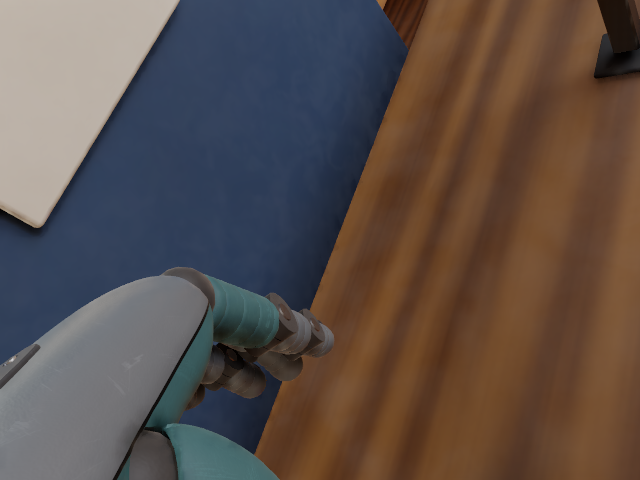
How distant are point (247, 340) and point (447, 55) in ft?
1.294

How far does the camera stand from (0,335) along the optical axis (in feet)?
1.347

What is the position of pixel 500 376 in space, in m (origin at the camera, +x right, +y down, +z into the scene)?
(0.102, 0.077, 0.311)

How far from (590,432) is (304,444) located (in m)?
0.176

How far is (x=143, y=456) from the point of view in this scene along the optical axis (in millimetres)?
90

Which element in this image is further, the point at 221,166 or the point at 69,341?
the point at 221,166

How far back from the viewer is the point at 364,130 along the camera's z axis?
0.735 m

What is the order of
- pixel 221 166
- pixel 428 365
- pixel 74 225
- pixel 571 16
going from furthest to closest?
pixel 221 166 → pixel 74 225 → pixel 571 16 → pixel 428 365

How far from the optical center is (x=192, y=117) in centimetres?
53.3

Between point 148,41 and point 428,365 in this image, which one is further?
point 148,41

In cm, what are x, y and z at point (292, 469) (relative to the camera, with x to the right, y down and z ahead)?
(-1.8, 15.0, 36.0)

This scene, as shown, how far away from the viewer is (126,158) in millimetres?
483

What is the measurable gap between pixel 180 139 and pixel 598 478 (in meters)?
0.426

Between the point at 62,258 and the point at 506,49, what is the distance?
394 millimetres

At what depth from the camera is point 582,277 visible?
1.024 ft

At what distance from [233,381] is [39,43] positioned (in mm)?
336

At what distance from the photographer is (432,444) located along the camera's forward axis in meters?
0.314

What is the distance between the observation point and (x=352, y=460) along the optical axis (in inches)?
13.32

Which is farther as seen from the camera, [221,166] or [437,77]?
[221,166]

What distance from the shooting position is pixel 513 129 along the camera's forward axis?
0.397 metres

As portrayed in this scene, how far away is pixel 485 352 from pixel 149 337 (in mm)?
256

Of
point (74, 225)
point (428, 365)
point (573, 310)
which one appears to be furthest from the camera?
point (74, 225)

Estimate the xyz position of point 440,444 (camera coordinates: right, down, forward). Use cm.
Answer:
(6.8, 11.5, 31.1)
